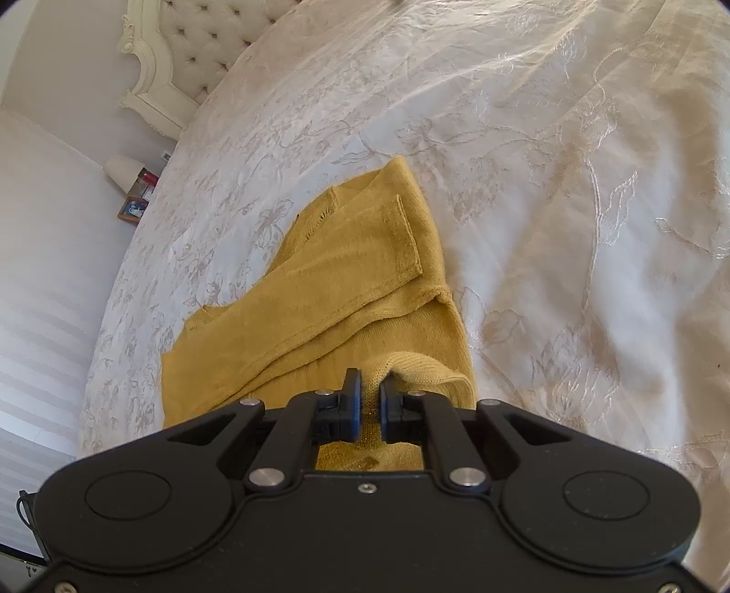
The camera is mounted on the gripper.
Input: How much farther off is the spot at [563, 197] than the spot at [624, 443]? A rough figure will do.
Output: 0.07 meters
Input: What's the straight distance from the spot at [563, 197] over to the spot at [115, 151]? A rough figure will do.
Output: 2.30 meters
Input: If you stretched a string from the spot at [316, 294] straight to the spot at [350, 313], how long would it be? A rough figure will do.
Output: 0.05 meters
Input: Estimate the true distance between the spot at [241, 42] and the spot at [221, 526]. A rough figure will do.
Output: 1.73 meters
Input: Find the distance between the spot at [241, 42] and the camera. A rough figure will do.
Output: 1.13 meters
Input: does the spot at [115, 151] sit further than 3 meters away from the lens
Output: no
Input: Please tell me the depth of the spot at [221, 526] as seen from the camera. A rough figure will do.
Output: 0.04 meters
Input: How far is the spot at [316, 294] from where the picture was taken? A rough figure will do.
Output: 0.29 meters
